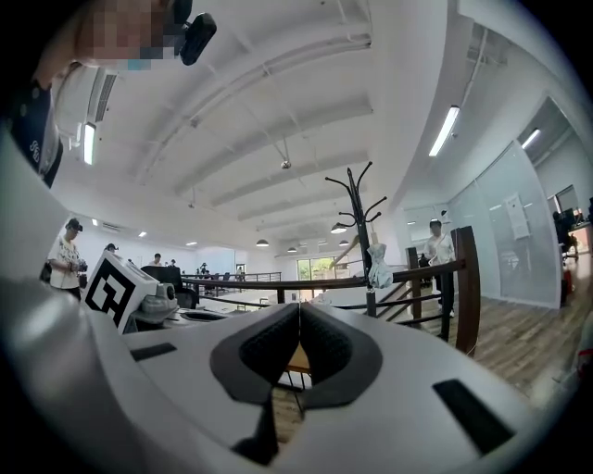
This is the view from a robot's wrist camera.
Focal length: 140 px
Depth of the spot at pixel x=232, y=158 from the viewer? I need it in m. Answer: 2.78 m.
distance camera the umbrella @ x=378, y=266
I need it in m. Answer: It's 0.62 m away.
Any idea how far the umbrella @ x=378, y=266 is from the spot at pixel x=256, y=156? I need it in m. Answer: 3.34 m or so.
Is distance camera to the spot at pixel x=256, y=156 smaller than 4 m? (yes/no) Answer: yes
i need the depth for the spot at pixel x=282, y=112
I need it in m. Answer: Maybe 1.94 m.
